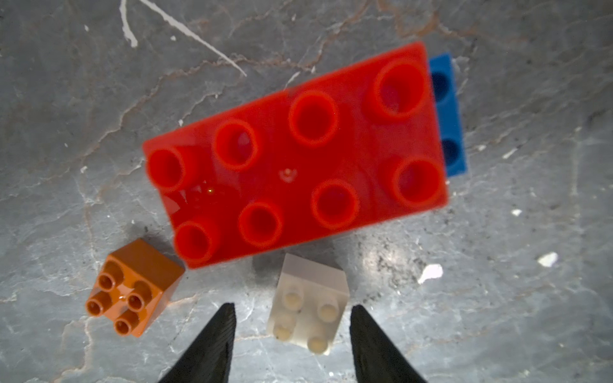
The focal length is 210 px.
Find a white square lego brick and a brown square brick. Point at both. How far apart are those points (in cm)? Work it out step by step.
White square lego brick: pixel (310, 304), depth ≈ 9.5 cm
Brown square brick: pixel (132, 289), depth ≈ 10.3 cm
Gap in the image plane ≈ 8.4 cm
Depth gap = 10.3 − 9.5 = 0.8 cm
Total distance = √(gap in the image plane² + depth gap²) = √(8.4² + 0.8²) = 8.4 cm
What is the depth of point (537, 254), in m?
0.099
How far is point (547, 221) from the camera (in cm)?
9.6
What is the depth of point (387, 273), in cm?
10.7
